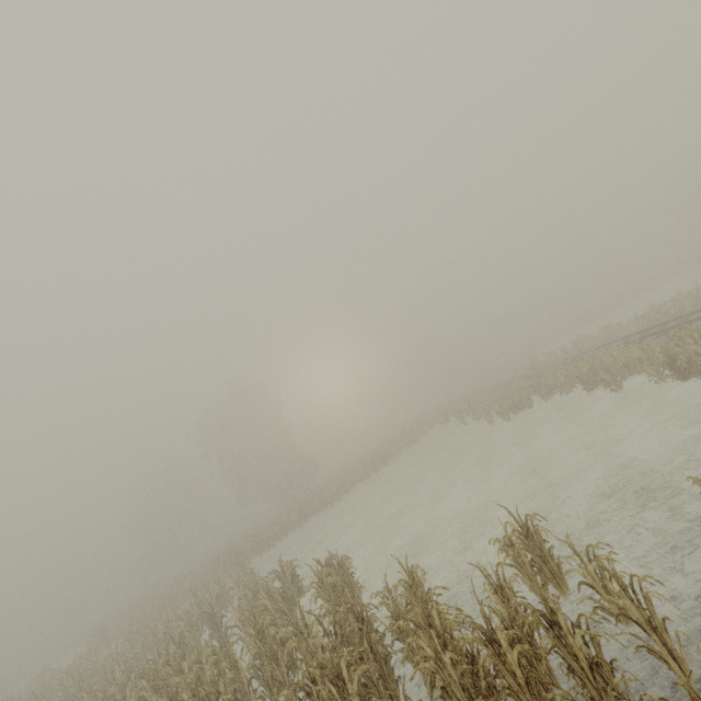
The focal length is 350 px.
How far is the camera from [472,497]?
1443 centimetres

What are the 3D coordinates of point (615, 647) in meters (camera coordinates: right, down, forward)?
(3.82, 4.30, 5.06)

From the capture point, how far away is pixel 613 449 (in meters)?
11.3

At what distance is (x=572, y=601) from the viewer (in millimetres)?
6324

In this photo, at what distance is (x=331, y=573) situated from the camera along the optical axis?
11.0 meters

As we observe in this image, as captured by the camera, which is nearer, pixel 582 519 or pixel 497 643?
pixel 497 643

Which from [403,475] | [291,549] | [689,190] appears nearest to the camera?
[291,549]

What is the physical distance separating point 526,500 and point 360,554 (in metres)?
7.88

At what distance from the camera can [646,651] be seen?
14.1 feet

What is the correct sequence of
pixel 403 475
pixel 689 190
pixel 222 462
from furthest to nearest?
1. pixel 689 190
2. pixel 222 462
3. pixel 403 475

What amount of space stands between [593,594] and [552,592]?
0.82 metres

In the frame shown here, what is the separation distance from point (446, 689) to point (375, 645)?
194 centimetres

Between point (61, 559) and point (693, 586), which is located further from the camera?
point (61, 559)

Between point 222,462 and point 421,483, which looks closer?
point 421,483

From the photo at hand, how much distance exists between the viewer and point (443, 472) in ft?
68.7
